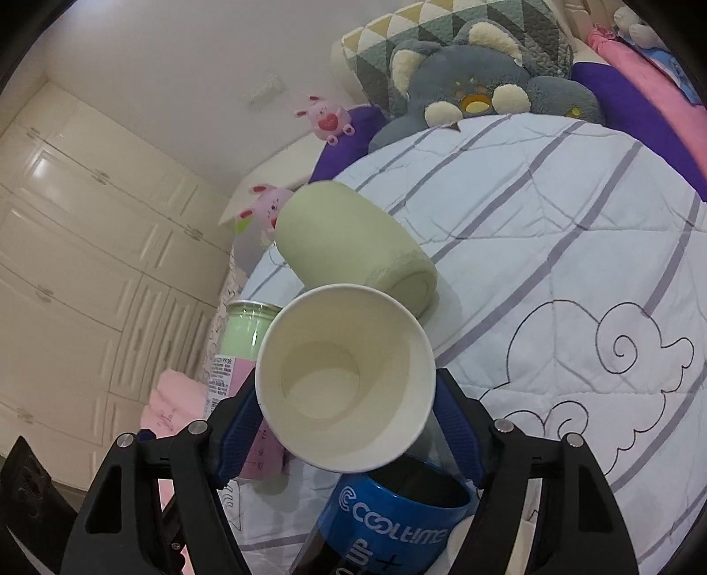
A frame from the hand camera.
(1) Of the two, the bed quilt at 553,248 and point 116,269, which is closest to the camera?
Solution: The bed quilt at 553,248.
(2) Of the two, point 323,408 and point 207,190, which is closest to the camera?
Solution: Point 323,408.
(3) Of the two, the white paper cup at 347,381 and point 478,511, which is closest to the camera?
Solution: Point 478,511.
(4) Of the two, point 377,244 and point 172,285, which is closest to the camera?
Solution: Point 377,244.
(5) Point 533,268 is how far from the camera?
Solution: 0.128 metres.
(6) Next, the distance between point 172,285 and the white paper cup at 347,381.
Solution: 1.667 metres.
